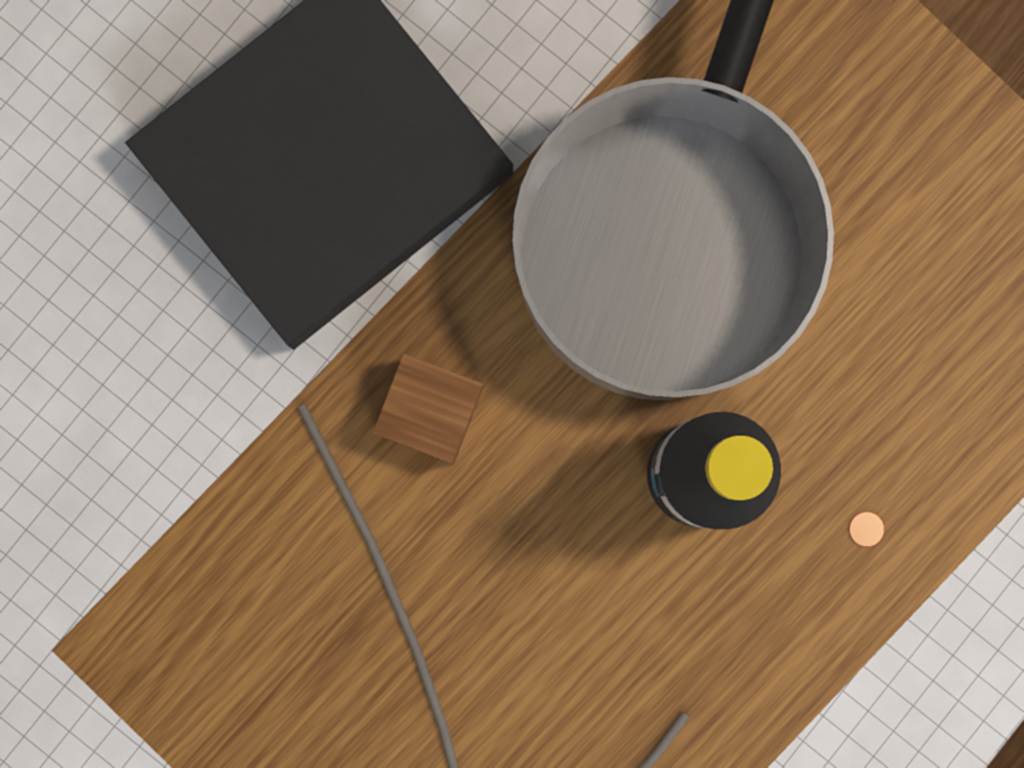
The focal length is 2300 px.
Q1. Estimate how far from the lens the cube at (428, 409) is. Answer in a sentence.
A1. The photo places the cube at (428, 409) at a depth of 1.26 m.

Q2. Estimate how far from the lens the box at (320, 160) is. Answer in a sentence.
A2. The photo places the box at (320, 160) at a depth of 1.27 m.

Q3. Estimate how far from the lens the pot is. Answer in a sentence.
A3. The photo places the pot at a depth of 1.31 m.

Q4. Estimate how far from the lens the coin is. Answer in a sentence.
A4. The photo places the coin at a depth of 1.30 m.

